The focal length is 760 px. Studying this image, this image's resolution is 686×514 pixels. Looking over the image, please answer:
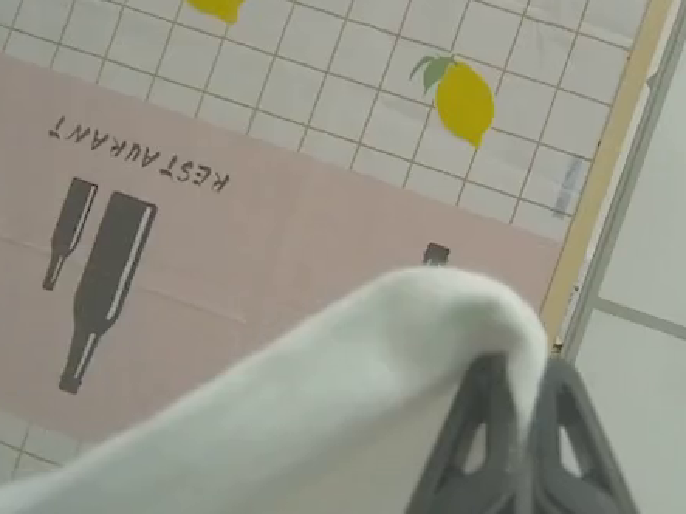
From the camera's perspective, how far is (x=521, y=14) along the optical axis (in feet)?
2.171

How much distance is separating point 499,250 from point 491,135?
0.100m

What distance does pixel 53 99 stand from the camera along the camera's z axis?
0.768 m

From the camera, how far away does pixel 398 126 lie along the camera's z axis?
68.2 cm

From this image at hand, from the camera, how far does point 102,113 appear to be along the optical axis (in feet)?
2.474

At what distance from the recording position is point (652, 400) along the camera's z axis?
777 millimetres

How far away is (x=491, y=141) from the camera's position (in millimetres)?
659

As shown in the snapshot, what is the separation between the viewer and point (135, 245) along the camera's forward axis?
2.410 feet

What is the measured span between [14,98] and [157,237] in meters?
0.191

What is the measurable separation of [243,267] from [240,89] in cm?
15.9

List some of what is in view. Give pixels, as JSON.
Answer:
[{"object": "shirt", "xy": [129, 497]}]

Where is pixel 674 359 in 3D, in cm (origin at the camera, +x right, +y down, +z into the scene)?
(35.8, 11.1, 77.6)

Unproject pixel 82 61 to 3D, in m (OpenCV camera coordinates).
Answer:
(-0.230, -0.177, 0.764)

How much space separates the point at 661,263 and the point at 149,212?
1.708ft

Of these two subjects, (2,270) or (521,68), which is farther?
(2,270)

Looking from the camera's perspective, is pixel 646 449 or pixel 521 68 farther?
pixel 646 449

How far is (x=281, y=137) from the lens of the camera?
70.8 centimetres
